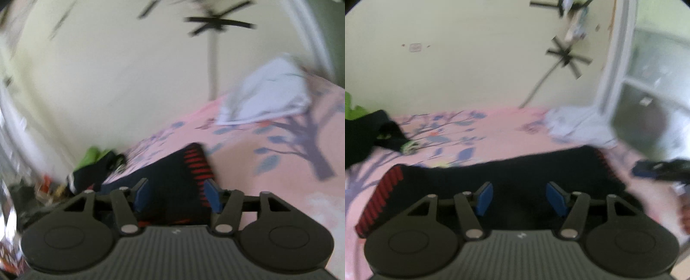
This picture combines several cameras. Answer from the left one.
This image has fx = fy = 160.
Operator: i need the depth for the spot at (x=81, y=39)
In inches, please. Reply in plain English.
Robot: The depth of the spot at (x=81, y=39) is 16.3in.
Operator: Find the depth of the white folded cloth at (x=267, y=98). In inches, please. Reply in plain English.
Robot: The camera sees the white folded cloth at (x=267, y=98) at a depth of 9.4in.
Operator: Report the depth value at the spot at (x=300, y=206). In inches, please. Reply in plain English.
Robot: The depth of the spot at (x=300, y=206) is 4.3in.
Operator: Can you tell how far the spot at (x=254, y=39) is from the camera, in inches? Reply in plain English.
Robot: The depth of the spot at (x=254, y=39) is 13.0in.
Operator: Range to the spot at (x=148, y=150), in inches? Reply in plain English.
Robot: The spot at (x=148, y=150) has a depth from the camera of 20.1in.
